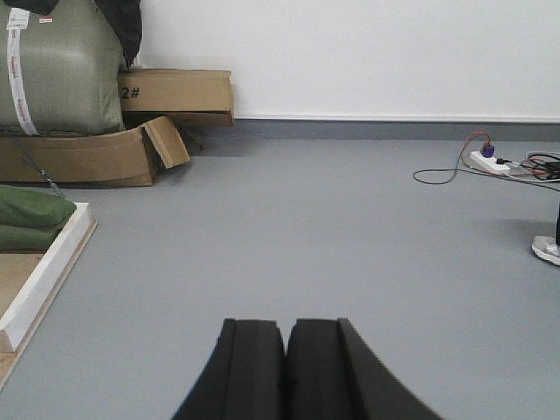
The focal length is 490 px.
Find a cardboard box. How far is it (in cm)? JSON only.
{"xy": [196, 97], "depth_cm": 220.7}
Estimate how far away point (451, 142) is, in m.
2.613
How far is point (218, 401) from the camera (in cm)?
10.1
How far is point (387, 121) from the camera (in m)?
2.572
